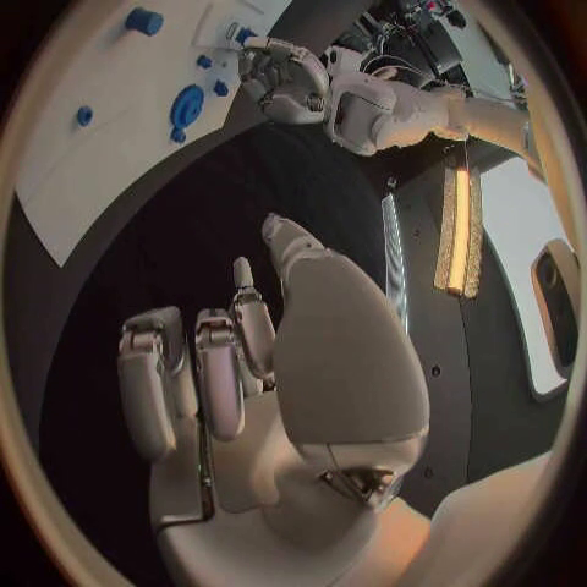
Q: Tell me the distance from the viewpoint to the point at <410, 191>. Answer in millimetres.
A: 2023
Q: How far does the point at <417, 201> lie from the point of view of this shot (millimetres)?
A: 1830
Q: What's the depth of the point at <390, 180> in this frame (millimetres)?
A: 2308
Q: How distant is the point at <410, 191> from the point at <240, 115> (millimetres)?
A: 2830
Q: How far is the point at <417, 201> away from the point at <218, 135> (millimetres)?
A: 2663
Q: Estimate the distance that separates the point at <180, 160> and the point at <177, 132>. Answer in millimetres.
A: 98
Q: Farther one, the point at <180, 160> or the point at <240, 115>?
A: point at <240, 115>
